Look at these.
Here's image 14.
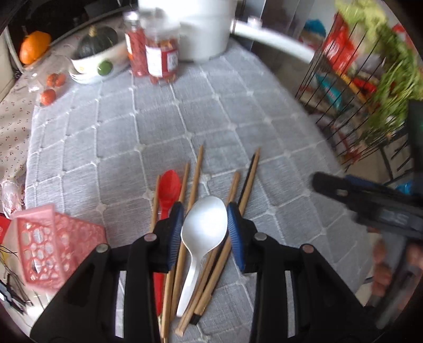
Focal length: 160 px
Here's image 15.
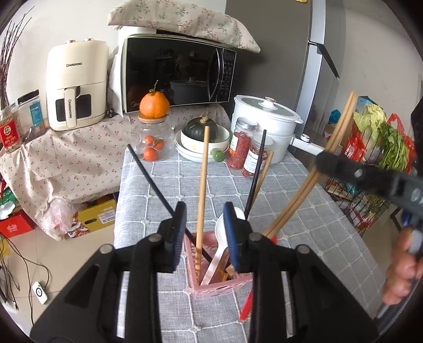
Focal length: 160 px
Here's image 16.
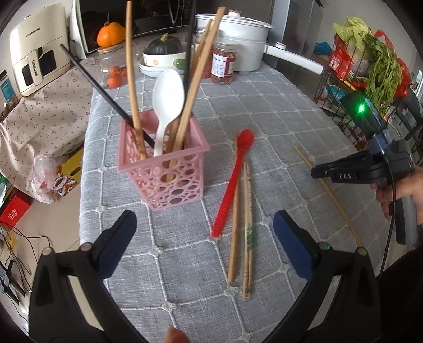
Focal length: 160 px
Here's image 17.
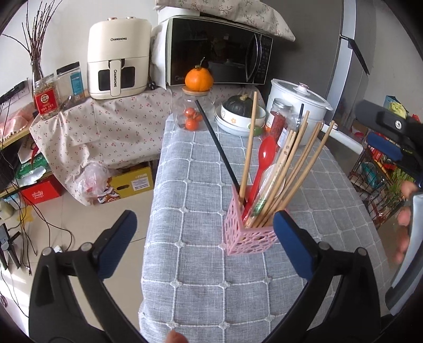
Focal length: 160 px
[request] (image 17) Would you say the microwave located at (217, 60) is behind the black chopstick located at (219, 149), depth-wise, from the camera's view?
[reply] yes
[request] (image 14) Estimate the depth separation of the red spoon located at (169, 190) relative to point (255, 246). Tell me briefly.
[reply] The red spoon located at (169, 190) is farther by 12.7 centimetres.
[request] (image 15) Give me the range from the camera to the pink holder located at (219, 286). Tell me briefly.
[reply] Roughly 13.5 centimetres from the viewpoint.
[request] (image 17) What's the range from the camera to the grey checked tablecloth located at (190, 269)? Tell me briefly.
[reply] Around 21.4 centimetres.
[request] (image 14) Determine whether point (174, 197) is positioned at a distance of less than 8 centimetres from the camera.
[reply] no
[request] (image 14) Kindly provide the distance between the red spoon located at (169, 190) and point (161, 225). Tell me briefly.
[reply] My estimate is 10.9 centimetres.
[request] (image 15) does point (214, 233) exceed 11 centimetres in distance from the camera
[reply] yes
